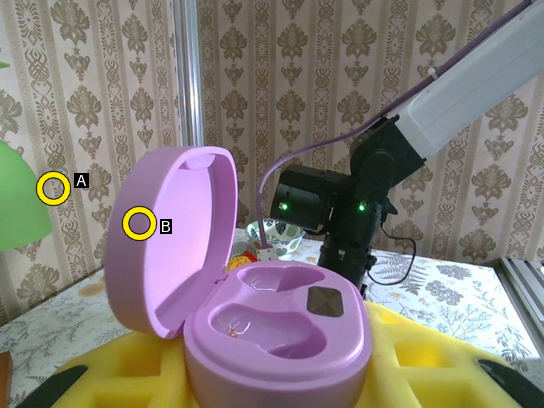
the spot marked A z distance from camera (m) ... 0.536
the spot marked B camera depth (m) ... 0.067
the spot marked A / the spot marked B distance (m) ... 0.577
